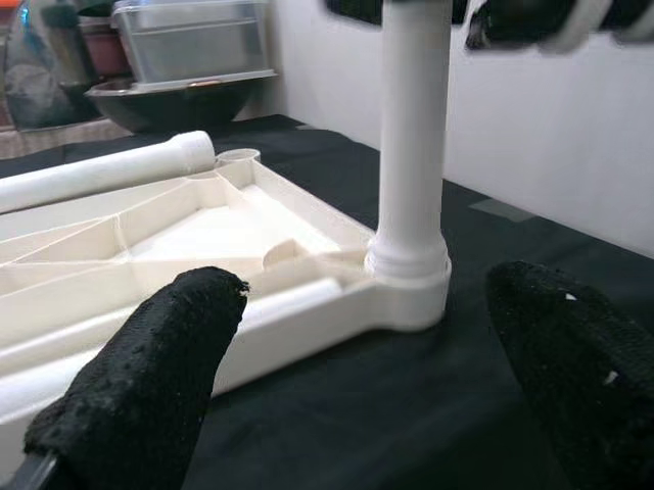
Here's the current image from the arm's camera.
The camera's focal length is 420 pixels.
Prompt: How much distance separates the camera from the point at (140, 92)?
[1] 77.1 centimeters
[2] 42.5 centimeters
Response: [1] 77.1 centimeters

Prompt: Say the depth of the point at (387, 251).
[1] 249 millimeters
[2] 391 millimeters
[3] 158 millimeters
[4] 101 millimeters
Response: [1] 249 millimeters

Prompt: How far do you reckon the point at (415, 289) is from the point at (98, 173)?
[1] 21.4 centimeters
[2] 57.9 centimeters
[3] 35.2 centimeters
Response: [3] 35.2 centimeters

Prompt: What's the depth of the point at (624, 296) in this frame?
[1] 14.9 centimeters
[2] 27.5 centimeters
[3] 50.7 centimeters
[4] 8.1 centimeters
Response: [2] 27.5 centimeters

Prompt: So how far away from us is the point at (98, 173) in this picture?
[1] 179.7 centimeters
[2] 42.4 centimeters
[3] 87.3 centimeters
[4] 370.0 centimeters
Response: [2] 42.4 centimeters

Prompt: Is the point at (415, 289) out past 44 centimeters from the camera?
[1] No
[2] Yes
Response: [1] No

